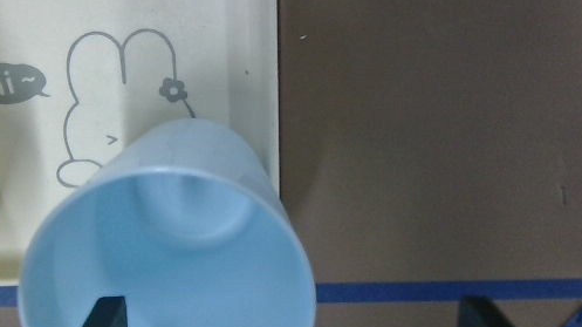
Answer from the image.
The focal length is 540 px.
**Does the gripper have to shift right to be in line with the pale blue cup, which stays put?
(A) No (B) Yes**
(A)

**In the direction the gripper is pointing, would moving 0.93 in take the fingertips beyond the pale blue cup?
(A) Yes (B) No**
(B)

